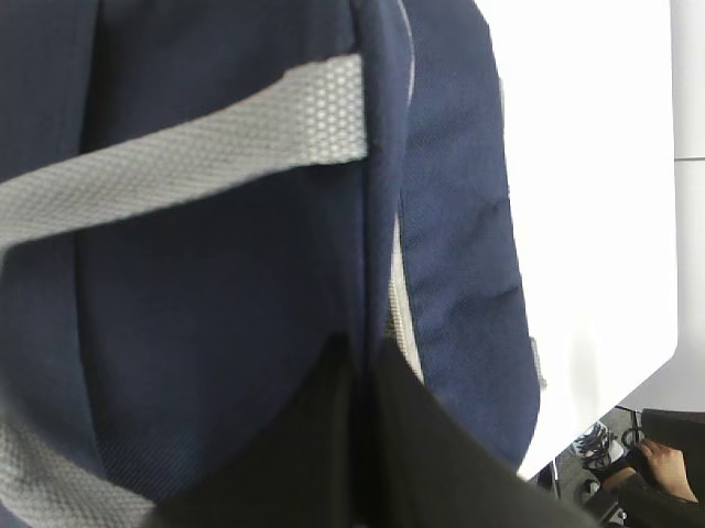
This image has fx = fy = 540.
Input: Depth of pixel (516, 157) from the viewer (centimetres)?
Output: approximately 48.5 cm
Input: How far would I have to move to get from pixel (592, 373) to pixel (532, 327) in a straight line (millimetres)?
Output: approximately 133 mm
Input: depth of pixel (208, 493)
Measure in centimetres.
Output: approximately 6.1 cm
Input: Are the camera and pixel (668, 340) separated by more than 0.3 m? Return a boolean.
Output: true
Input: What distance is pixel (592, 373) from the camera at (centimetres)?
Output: approximately 59.8 cm
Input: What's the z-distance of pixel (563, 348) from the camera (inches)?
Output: approximately 22.0 in
